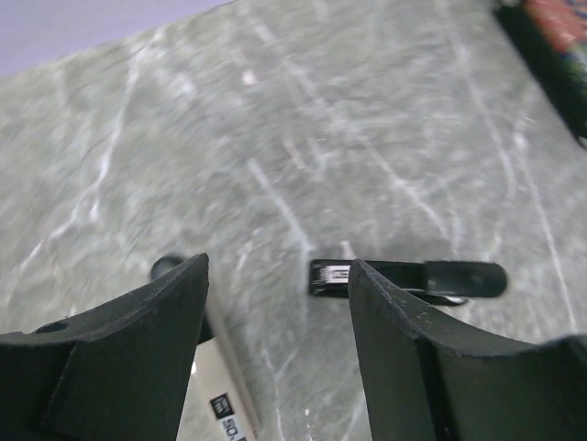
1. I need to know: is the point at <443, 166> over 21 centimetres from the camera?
yes
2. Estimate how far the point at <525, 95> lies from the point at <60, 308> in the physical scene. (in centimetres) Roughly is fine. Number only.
51
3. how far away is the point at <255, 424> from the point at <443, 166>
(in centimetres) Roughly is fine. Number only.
29
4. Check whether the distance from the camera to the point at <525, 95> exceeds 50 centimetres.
no
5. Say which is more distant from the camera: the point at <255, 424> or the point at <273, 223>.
point at <273, 223>
